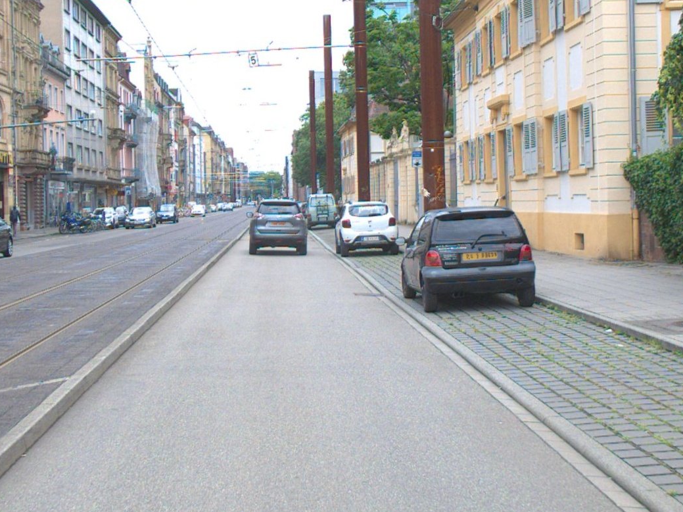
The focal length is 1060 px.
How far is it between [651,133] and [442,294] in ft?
29.0

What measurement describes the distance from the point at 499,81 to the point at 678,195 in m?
13.3

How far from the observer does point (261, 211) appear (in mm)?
32262

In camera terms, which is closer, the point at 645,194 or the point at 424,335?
the point at 424,335

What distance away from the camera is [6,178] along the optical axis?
212 feet

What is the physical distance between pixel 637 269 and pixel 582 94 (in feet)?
19.7

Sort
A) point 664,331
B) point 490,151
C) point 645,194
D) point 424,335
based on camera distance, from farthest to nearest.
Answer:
point 490,151
point 645,194
point 424,335
point 664,331

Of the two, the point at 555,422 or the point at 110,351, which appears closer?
the point at 555,422

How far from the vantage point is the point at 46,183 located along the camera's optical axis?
250ft

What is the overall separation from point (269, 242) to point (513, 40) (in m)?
9.22

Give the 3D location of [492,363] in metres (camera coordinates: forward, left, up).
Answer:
(10.24, -1.44, -0.97)

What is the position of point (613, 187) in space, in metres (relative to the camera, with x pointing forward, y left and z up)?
(22.05, -5.58, 1.35)

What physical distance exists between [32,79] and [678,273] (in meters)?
60.9

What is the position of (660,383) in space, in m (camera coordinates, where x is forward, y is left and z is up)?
(8.74, -2.56, -0.98)

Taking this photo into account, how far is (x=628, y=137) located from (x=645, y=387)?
1425 centimetres

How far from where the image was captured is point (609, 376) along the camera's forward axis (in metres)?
9.14

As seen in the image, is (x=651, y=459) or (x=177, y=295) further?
(x=177, y=295)

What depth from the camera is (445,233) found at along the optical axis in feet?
49.1

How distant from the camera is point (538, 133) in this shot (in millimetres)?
26984

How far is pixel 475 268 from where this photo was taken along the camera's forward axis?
1480 cm

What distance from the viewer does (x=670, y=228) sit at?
20.4 meters

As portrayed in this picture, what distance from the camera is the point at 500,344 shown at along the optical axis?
11454mm

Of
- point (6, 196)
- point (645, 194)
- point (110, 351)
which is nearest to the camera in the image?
point (110, 351)
